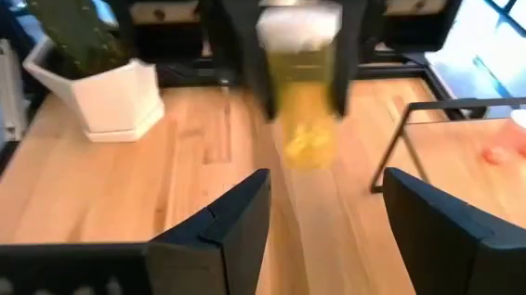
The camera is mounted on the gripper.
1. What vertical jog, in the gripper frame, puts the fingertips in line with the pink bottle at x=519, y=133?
Go 5.2 cm down.
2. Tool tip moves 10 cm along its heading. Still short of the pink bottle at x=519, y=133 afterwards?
yes
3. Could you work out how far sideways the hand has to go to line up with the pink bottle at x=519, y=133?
Should be 20.0 cm right.
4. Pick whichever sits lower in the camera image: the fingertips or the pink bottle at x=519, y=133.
The fingertips are lower in the camera image.
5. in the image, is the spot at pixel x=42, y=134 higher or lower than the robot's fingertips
The spot at pixel x=42, y=134 is higher in the image.
